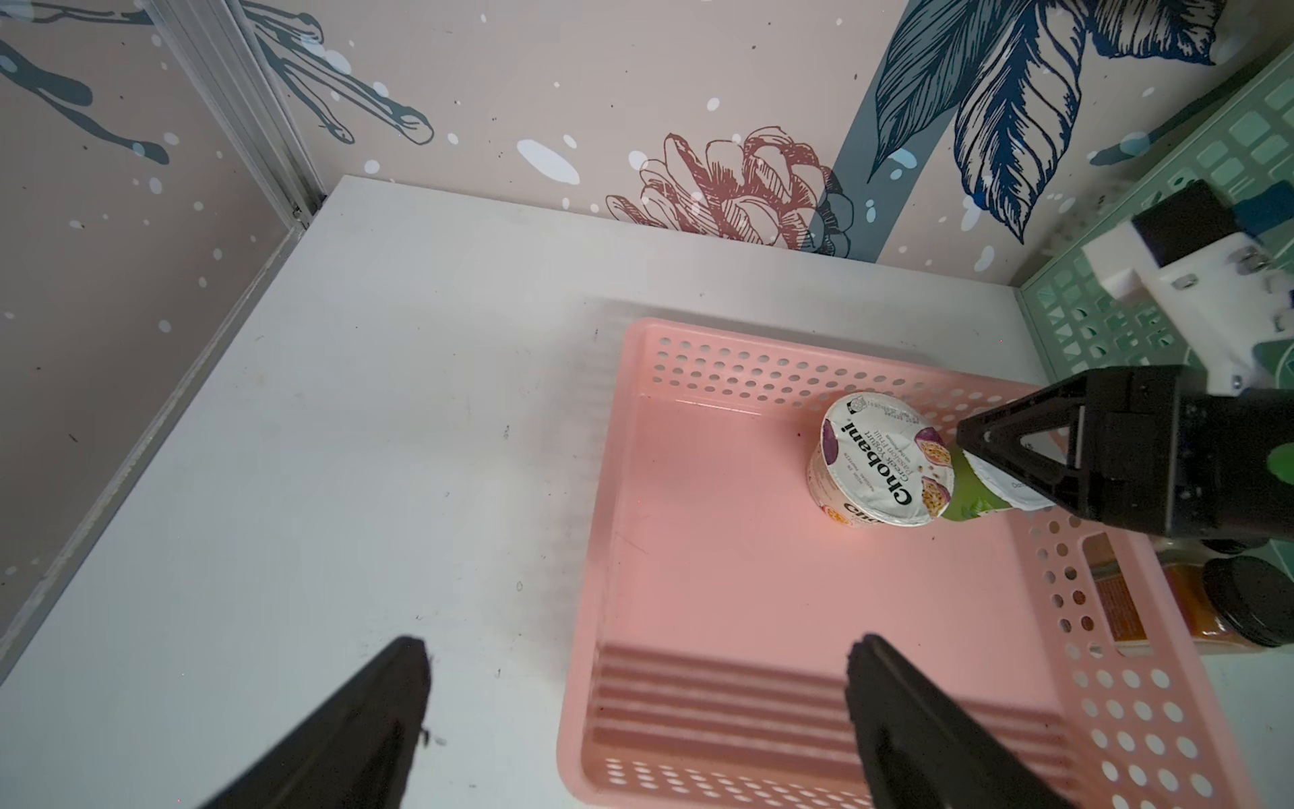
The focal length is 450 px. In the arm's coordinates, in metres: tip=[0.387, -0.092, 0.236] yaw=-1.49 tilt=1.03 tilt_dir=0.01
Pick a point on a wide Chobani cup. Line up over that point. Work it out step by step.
Wide Chobani cup: pixel (882, 470)
Going straight down, the gripper lands at: (598, 683)
Error right in the image: about 0.186 m
Error up in the image: about 0.116 m
Image right, in the arm's axes = (cos(yaw), sin(yaw)) = (cos(-1.49), sin(-1.49)) = (0.081, -0.997)
Image up, in the arm's axes = (-sin(yaw), cos(yaw)) = (0.997, 0.081)
Move = error right * image right + error up * image up = 0.186 * (0.081, -0.997) + 0.116 * (0.997, 0.081) = (0.131, -0.176) m
New position = tip + move = (0.387, -0.092) + (0.131, -0.176) = (0.518, -0.268) m
Distance to move = sqrt(0.131^2 + (-0.176)^2) = 0.219 m
Already lined up (within 0.02 m)? 0.219 >= 0.02, so no
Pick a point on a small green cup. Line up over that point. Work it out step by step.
Small green cup: pixel (970, 499)
Going straight down, the gripper lands at: (598, 683)
Error right in the image: about 0.250 m
Error up in the image: about 0.101 m
Image right, in the arm's axes = (cos(yaw), sin(yaw)) = (cos(-1.49), sin(-1.49)) = (0.081, -0.997)
Image up, in the arm's axes = (-sin(yaw), cos(yaw)) = (0.997, 0.081)
Move = error right * image right + error up * image up = 0.250 * (0.081, -0.997) + 0.101 * (0.997, 0.081) = (0.121, -0.241) m
New position = tip + move = (0.387, -0.092) + (0.121, -0.241) = (0.508, -0.333) m
Distance to move = sqrt(0.121^2 + (-0.241)^2) = 0.270 m
Already lined up (within 0.02 m)? 0.270 >= 0.02, so no
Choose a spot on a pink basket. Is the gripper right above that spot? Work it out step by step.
Pink basket: pixel (701, 363)
Going straight down, the gripper lands at: (598, 683)
Error right in the image: about 0.066 m
Error up in the image: about 0.194 m
Image right, in the arm's axes = (cos(yaw), sin(yaw)) = (cos(-1.49), sin(-1.49)) = (0.081, -0.997)
Image up, in the arm's axes = (-sin(yaw), cos(yaw)) = (0.997, 0.081)
Move = error right * image right + error up * image up = 0.066 * (0.081, -0.997) + 0.194 * (0.997, 0.081) = (0.199, -0.050) m
New position = tip + move = (0.387, -0.092) + (0.199, -0.050) = (0.586, -0.142) m
Distance to move = sqrt(0.199^2 + (-0.050)^2) = 0.205 m
Lined up (within 0.02 m)? 0.205 >= 0.02, so no
